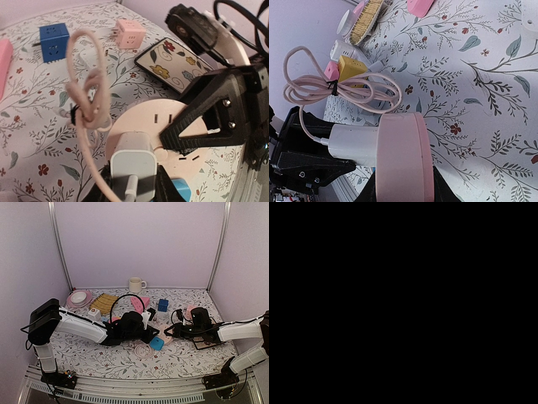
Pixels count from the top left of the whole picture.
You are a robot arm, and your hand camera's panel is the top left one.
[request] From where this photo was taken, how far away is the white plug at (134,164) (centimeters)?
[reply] About 7.7 cm
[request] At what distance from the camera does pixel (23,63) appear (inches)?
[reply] About 9.3 in
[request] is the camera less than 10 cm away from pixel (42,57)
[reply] No
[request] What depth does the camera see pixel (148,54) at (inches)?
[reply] About 13.3 in
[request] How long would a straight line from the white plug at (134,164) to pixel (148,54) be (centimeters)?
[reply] About 30.1 cm
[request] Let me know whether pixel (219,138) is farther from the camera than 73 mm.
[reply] Yes
